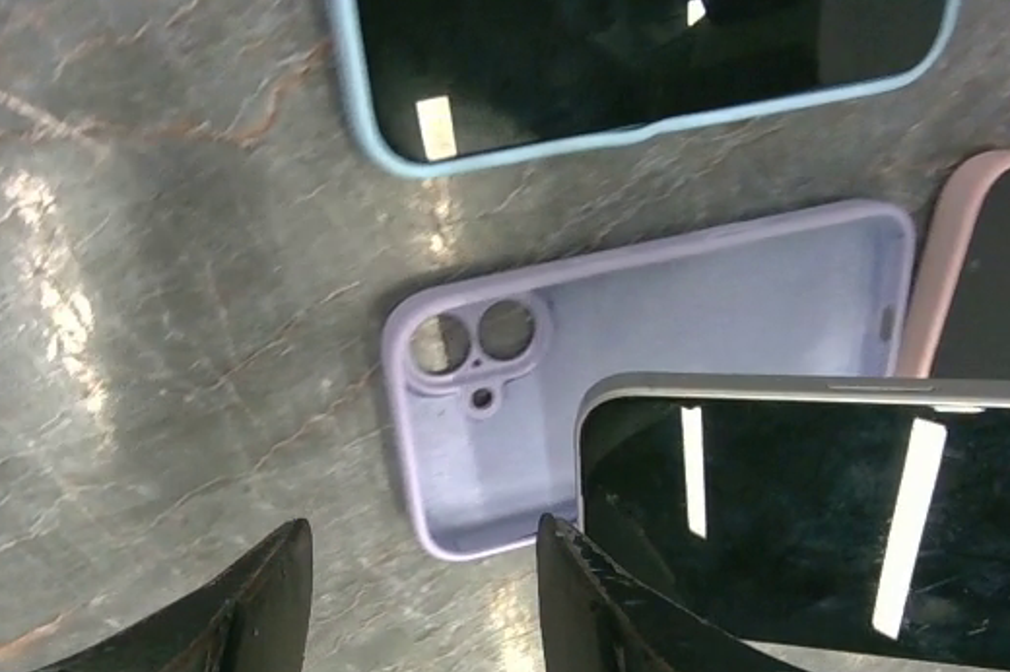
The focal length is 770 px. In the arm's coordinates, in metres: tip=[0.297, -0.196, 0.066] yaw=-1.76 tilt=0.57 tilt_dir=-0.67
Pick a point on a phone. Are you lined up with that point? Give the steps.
Phone: pixel (812, 513)
Spot straight below the gripper: (366, 438)
Offset right in the image ≈ 0.075 m
Offset up in the image ≈ 0.004 m
Image right, in the arm's axes = (cos(yaw), sin(yaw)) = (cos(-1.76), sin(-1.76)) = (-0.188, -0.982)
Image up, in the arm's axes = (-sin(yaw), cos(yaw)) = (0.982, -0.188)
Move = offset right × image right + offset up × image up = 0.075 × (-0.188, -0.982) + 0.004 × (0.982, -0.188) = (-0.010, -0.074) m
Goal = tip + move = (0.297, -0.196) + (-0.010, -0.074) = (0.287, -0.270) m
Distance to move = √((-0.010)² + (-0.074)²) = 0.075 m
Lined up (within 0.02 m)? 0.075 ≥ 0.02, so no
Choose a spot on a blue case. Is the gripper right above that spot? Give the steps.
Blue case: pixel (350, 22)
Spot straight below the gripper: (366, 438)
Offset right in the image ≈ -0.002 m
Offset up in the image ≈ 0.094 m
Image right, in the arm's axes = (cos(yaw), sin(yaw)) = (cos(-1.76), sin(-1.76)) = (-0.188, -0.982)
Image up, in the arm's axes = (-sin(yaw), cos(yaw)) = (0.982, -0.188)
Move = offset right × image right + offset up × image up = -0.002 × (-0.188, -0.982) + 0.094 × (0.982, -0.188) = (0.093, -0.016) m
Goal = tip + move = (0.297, -0.196) + (0.093, -0.016) = (0.390, -0.212) m
Distance to move = √(0.093² + (-0.016)²) = 0.094 m
Lined up (within 0.02 m)? 0.094 ≥ 0.02, so no
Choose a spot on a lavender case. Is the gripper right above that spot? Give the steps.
Lavender case: pixel (799, 294)
Spot straight below the gripper: (366, 438)
Offset right in the image ≈ 0.125 m
Offset up in the image ≈ 0.031 m
Image right, in the arm's axes = (cos(yaw), sin(yaw)) = (cos(-1.76), sin(-1.76)) = (-0.188, -0.982)
Image up, in the arm's axes = (-sin(yaw), cos(yaw)) = (0.982, -0.188)
Move = offset right × image right + offset up × image up = 0.125 × (-0.188, -0.982) + 0.031 × (0.982, -0.188) = (0.007, -0.129) m
Goal = tip + move = (0.297, -0.196) + (0.007, -0.129) = (0.304, -0.325) m
Distance to move = √(0.007² + (-0.129)²) = 0.129 m
Lined up (within 0.02 m)? 0.129 ≥ 0.02, so no
